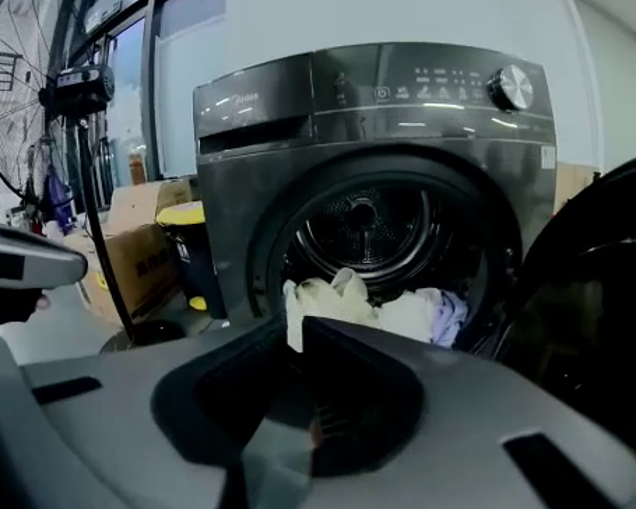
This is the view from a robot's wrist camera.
How far from the camera would you say the point at column 229, row 211 is in centimeters? Round it. Tell me briefly. Maybe 31 centimeters.
Compute the depth of the point at column 319, row 179 in camera coordinates. Give it in centimeters. Round it. Answer in a sentence. It's 27 centimeters away.
distance camera the point at column 362, row 185
Give it in centimeters. Round it. Tell me briefly. Roughly 28 centimeters from the viewpoint.
